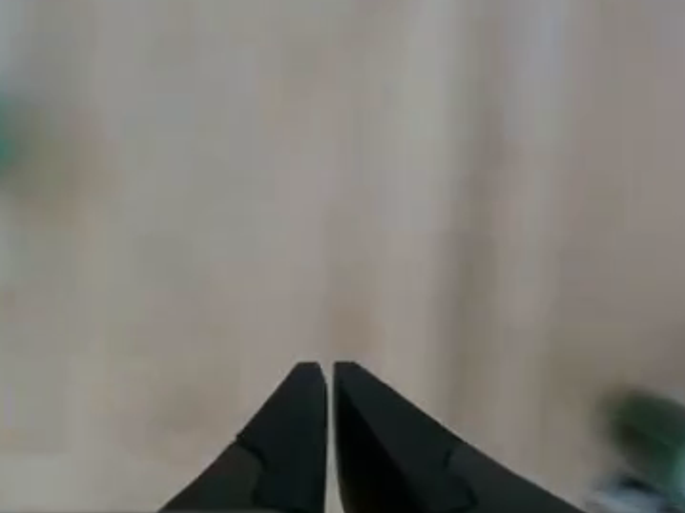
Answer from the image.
the surface at (350,344) distance from viewpoint = 0.321 m.
the surface at (535,203) camera distance = 0.317 m.
the surface at (8,218) distance from viewpoint = 0.321 m.
distance the surface at (8,218) to the surface at (54,77) = 0.081 m.
